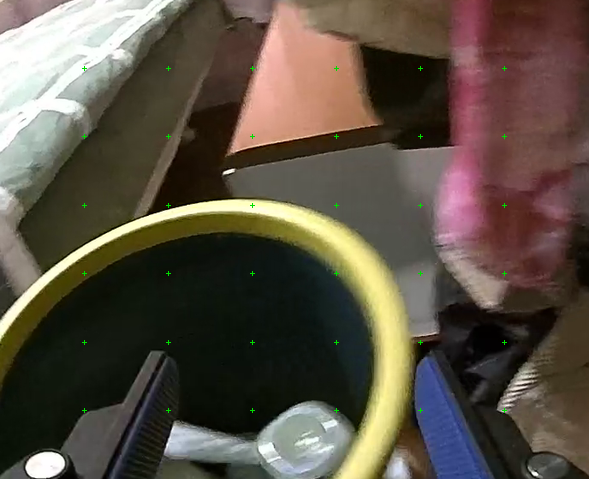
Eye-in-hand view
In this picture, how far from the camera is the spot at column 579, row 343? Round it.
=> The spot at column 579, row 343 is at a depth of 0.28 m.
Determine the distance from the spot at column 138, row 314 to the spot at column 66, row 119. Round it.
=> The spot at column 138, row 314 and the spot at column 66, row 119 sit about 0.78 m from each other.
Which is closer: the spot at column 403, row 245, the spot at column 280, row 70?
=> The nearer to the camera, of the spot at column 403, row 245 and the spot at column 280, row 70, is the spot at column 403, row 245.
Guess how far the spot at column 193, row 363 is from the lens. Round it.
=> The distance between the lens and the spot at column 193, row 363 is 0.35 m.
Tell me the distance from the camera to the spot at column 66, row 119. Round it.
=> The spot at column 66, row 119 is at a depth of 0.97 m.
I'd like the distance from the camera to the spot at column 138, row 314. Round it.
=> Along the camera's viewing axis, the spot at column 138, row 314 is 0.33 m out.
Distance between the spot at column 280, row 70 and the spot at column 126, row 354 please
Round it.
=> Taking depth into account, the spot at column 280, row 70 and the spot at column 126, row 354 are 0.58 m apart.
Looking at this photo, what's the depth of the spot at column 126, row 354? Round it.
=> The estimated depth of the spot at column 126, row 354 from the camera is 0.33 m.
